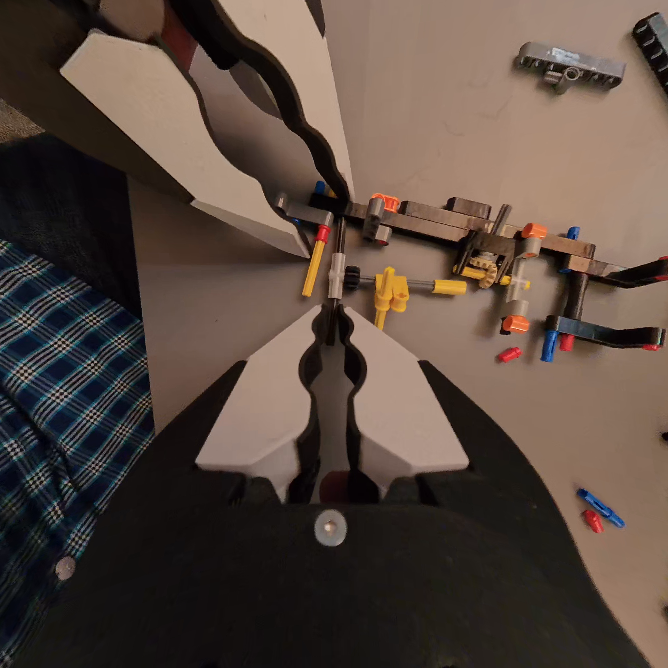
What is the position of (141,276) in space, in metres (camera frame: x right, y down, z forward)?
(-0.109, -0.033, 0.159)

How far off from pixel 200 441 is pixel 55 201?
0.203 m

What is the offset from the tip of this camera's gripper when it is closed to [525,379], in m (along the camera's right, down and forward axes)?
(0.104, 0.040, 0.000)

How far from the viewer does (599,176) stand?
15.4 centimetres

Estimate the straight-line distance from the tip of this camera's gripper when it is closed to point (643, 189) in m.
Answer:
0.180

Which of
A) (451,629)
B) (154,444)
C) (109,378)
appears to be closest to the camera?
(451,629)

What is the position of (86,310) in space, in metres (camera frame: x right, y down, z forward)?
(-0.150, -0.014, 0.170)

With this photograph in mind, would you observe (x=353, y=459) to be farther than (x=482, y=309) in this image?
No

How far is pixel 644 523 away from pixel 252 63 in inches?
11.09

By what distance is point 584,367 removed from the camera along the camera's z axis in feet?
0.499

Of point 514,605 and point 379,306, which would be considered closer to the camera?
point 514,605

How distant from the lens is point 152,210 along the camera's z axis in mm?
160

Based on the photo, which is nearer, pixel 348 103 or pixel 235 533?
pixel 235 533

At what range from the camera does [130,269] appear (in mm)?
181

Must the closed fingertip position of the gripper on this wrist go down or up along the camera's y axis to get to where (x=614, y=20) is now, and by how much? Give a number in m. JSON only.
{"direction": "up", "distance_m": 0.158}

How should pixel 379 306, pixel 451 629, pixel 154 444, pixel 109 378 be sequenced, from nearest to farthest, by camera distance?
pixel 451 629, pixel 154 444, pixel 379 306, pixel 109 378

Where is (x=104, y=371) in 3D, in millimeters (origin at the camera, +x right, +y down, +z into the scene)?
(-144, 23, 176)

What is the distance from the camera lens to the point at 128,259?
180 millimetres

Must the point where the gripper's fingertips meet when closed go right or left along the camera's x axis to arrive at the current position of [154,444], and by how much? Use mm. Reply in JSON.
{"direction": "left", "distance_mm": 44}

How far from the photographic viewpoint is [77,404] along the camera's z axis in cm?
16.4

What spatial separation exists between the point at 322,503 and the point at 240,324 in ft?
0.356

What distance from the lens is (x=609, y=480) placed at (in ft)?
0.492

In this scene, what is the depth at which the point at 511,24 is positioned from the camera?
6.15 inches

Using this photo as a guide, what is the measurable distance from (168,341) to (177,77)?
119mm

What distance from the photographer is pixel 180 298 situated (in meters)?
0.159

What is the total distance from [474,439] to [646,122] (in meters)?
0.214

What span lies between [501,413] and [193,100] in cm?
19.0
